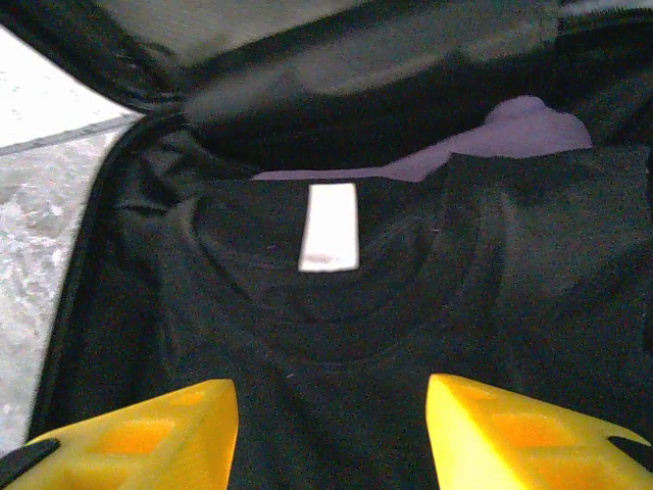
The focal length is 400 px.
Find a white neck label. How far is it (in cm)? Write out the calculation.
Position in the image: (330, 245)
Edge pixels: (329, 185), (329, 272)
Apparent span = 272 - 185 = 87 px
Physical span ≈ 4.7 cm
Distance = focal length × physical span / apparent span = 400 × 4.7 / 87 = 21.6 cm
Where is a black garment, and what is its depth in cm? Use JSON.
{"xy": [504, 275], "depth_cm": 17.0}
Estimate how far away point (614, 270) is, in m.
0.153
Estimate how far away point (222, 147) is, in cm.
29.2
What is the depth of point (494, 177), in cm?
18.0
